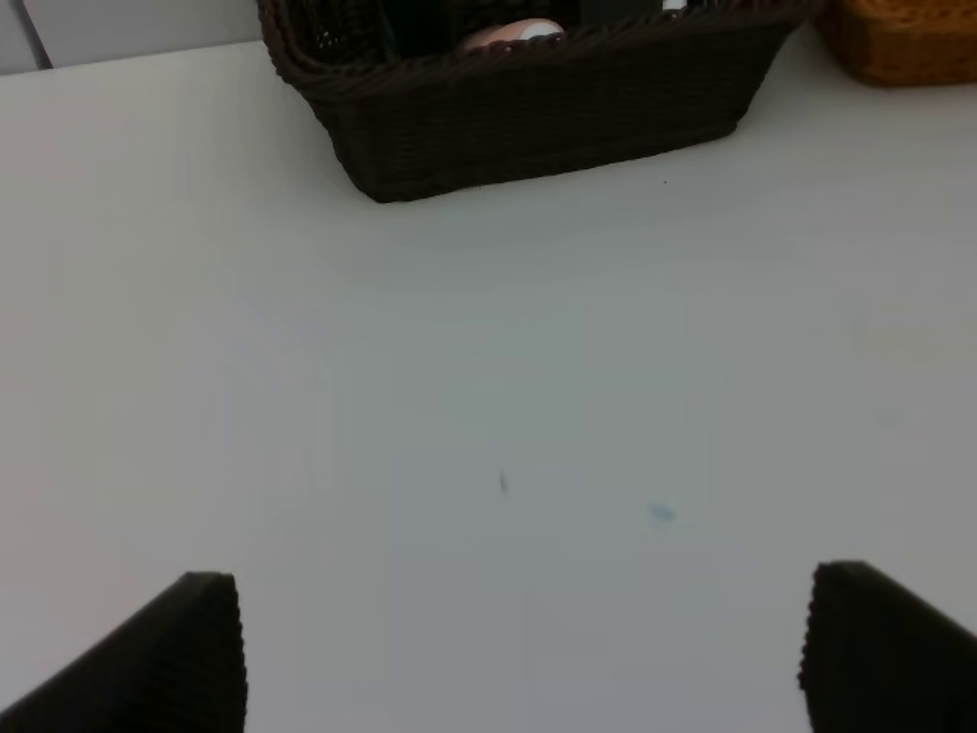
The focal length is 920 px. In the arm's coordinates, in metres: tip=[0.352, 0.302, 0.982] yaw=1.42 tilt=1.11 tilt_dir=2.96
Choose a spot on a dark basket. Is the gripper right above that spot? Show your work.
Dark basket: pixel (536, 113)
Where the gripper would land: below the picture
Offset right in the picture ≈ 0.028 m
Offset up in the picture ≈ 0.354 m
Picture right, in the arm's axes = (cos(yaw), sin(yaw)) = (cos(1.42), sin(1.42)) = (0.150, 0.989)
Picture up, in the arm's axes = (-sin(yaw), cos(yaw)) = (-0.989, 0.150)
Move = offset right × picture right + offset up × picture up = 0.028 × (0.150, 0.989) + 0.354 × (-0.989, 0.150) = (-0.346, 0.081) m
Goal = tip + move = (0.352, 0.302) + (-0.346, 0.081) = (0.006, 0.383) m
Distance to move = √((-0.346)² + 0.081²) = 0.355 m
Lined up (within 0.02 m)? 0.355 ≥ 0.02, so no
